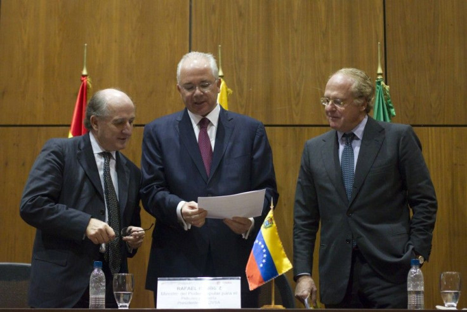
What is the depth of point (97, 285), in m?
4.666
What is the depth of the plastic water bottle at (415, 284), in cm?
449.5
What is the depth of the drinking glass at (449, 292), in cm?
438.1
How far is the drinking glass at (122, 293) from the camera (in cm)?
438.8
